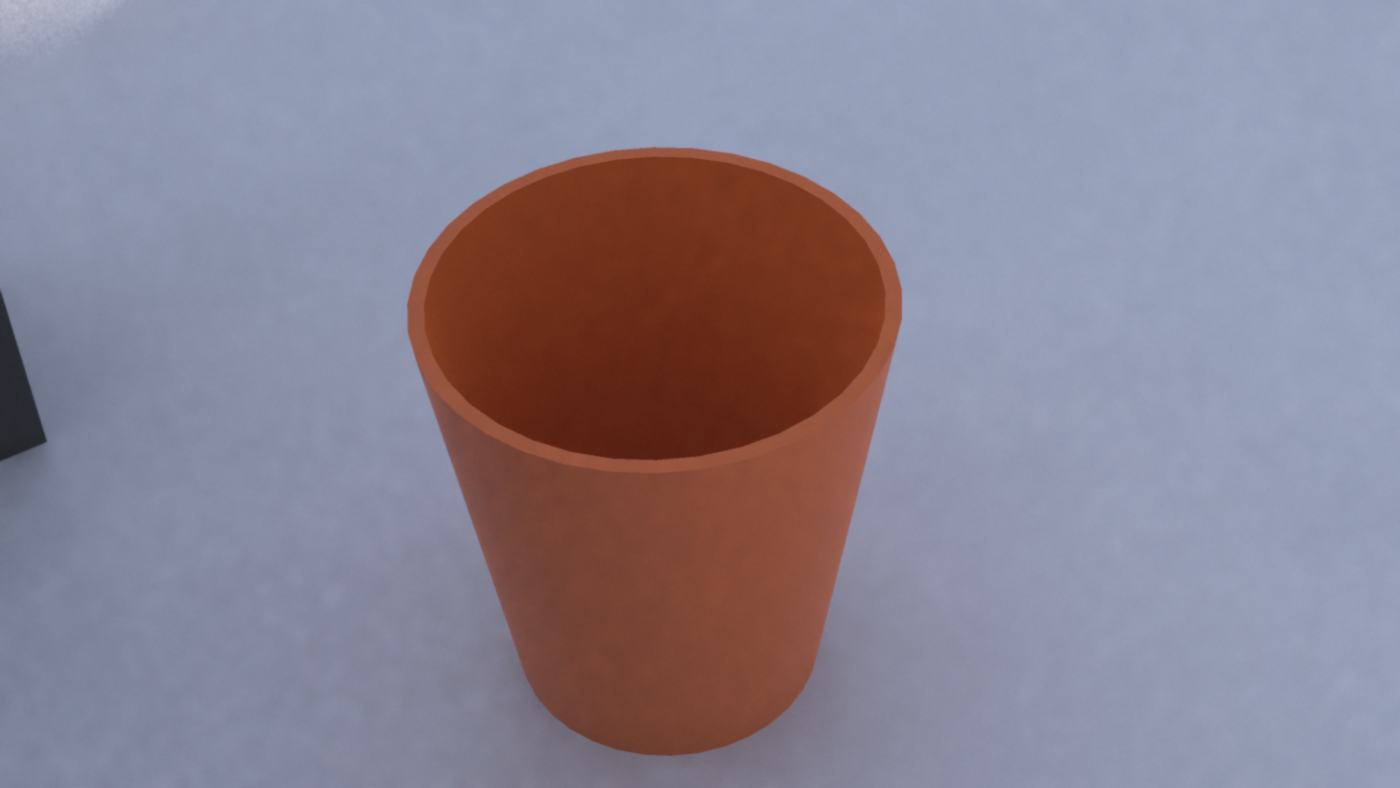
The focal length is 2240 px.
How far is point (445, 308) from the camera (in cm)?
41.2
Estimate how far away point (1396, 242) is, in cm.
55.0
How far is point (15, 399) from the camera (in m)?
0.495
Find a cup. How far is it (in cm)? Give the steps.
Pixel: (659, 365)
Edge pixels: (552, 714), (695, 149)
Span in pixels = √((695 - 552)² + (714 - 149)²) = 583 px
Actual span ≈ 11.5 cm
Distance from the camera = focal length · actual span / span in pixels = 2240 · 11.5 / 583 = 44.2 cm
